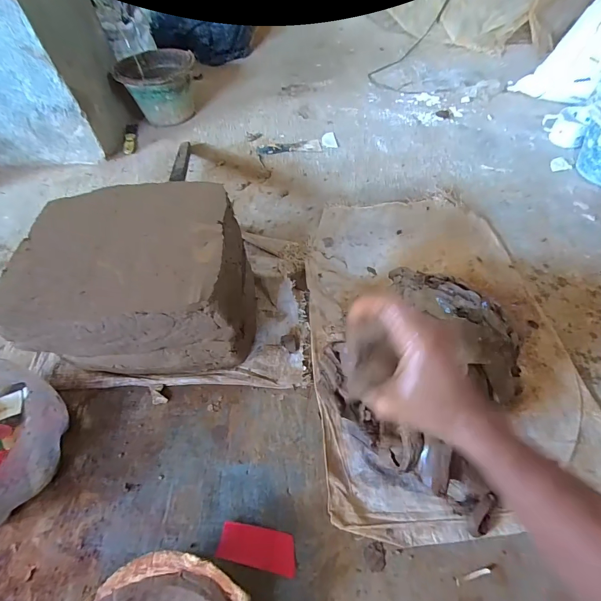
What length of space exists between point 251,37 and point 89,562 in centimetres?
169.3

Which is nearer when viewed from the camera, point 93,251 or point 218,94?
point 93,251

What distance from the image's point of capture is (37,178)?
1001 mm

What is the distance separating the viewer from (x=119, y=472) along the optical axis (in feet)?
1.79

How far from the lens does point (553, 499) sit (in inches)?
10.41

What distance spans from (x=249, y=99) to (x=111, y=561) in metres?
1.34

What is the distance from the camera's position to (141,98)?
3.410ft

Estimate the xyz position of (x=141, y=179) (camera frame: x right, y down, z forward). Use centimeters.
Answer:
(-45.6, -34.6, 99.4)

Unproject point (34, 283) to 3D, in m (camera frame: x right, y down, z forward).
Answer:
(-0.350, -0.022, 0.457)

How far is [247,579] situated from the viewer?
46.4cm

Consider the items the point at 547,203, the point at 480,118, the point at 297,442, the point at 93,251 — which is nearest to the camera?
the point at 93,251

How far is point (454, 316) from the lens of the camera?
0.46 meters

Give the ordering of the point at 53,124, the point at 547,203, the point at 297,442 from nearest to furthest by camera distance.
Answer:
the point at 297,442 → the point at 547,203 → the point at 53,124

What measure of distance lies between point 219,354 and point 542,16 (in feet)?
5.55

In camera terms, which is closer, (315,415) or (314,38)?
(315,415)

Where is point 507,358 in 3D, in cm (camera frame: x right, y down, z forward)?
(29.1, 8.1, 48.8)

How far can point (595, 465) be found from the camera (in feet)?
1.68

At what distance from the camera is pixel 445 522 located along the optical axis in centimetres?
48.3

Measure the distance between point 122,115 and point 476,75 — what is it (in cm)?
125.8

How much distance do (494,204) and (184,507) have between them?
912 mm

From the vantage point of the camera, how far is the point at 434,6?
1.40m

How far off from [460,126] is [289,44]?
90.2 centimetres

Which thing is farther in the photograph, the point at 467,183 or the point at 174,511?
the point at 467,183
